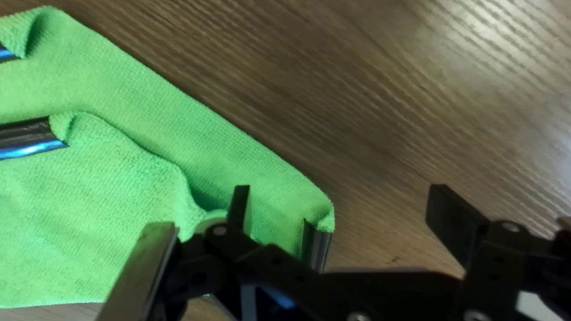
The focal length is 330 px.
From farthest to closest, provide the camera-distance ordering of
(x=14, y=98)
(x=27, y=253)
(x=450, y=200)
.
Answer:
(x=27, y=253)
(x=14, y=98)
(x=450, y=200)

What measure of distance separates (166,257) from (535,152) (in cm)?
19.4

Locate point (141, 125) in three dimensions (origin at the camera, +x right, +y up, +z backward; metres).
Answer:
(-0.080, 0.020, -0.180)

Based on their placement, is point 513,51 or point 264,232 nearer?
point 513,51

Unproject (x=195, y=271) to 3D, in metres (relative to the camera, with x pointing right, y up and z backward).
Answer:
(-0.029, -0.034, -0.102)

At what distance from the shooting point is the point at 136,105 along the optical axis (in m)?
0.175

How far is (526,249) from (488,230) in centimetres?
1.2

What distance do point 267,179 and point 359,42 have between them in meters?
0.090

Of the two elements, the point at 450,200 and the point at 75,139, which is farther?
the point at 75,139

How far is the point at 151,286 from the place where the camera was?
3.30 inches

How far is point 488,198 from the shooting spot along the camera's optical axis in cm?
19.6

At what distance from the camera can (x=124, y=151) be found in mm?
184

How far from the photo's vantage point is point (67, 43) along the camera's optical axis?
159 millimetres

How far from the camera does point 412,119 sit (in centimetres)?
17.5

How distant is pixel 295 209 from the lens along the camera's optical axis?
0.204 metres

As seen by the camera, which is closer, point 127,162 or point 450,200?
point 450,200

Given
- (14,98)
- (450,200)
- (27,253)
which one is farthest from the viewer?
(27,253)

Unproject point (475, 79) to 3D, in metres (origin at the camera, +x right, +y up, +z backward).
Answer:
(0.094, 0.041, -0.163)

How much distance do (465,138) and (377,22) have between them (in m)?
0.080

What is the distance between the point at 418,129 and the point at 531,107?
5.6cm

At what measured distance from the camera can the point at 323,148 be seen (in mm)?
186

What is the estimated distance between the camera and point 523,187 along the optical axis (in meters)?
0.191

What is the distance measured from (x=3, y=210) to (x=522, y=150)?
312 millimetres
